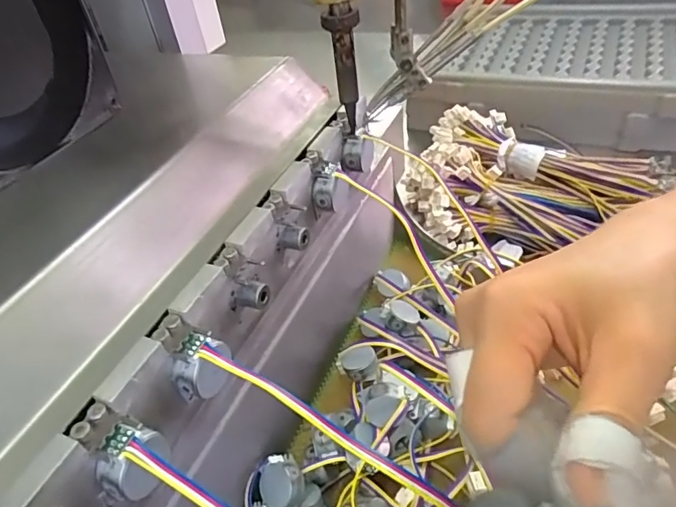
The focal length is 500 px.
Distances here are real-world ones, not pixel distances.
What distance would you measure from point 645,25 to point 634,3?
0.08 m

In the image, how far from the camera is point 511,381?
15.5cm

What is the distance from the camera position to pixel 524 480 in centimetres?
14.7

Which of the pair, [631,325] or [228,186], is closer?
[631,325]

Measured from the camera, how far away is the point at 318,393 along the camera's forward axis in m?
0.36

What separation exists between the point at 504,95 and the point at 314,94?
41.7cm

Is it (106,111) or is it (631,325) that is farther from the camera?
(106,111)

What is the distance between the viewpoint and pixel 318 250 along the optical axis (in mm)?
319

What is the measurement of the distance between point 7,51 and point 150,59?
0.14 meters

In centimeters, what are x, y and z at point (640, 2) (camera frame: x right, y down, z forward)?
(48.9, -40.6, 84.0)

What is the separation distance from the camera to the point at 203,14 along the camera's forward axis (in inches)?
18.54

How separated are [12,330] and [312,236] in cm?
17.0

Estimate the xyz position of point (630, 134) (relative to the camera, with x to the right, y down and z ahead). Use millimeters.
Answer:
(368, -150, 651)

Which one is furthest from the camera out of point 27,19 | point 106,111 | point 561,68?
point 561,68

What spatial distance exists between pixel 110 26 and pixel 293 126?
0.899 ft

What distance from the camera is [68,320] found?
0.652 feet

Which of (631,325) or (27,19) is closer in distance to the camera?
(631,325)

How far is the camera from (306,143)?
30.6cm

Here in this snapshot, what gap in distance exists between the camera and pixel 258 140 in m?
0.30

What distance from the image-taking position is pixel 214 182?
26.8cm

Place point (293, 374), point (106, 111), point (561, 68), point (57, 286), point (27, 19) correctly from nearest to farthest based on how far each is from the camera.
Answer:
point (57, 286)
point (27, 19)
point (106, 111)
point (293, 374)
point (561, 68)

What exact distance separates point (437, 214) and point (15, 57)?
0.40m

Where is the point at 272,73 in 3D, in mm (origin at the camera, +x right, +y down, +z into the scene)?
(-43, -118, 330)
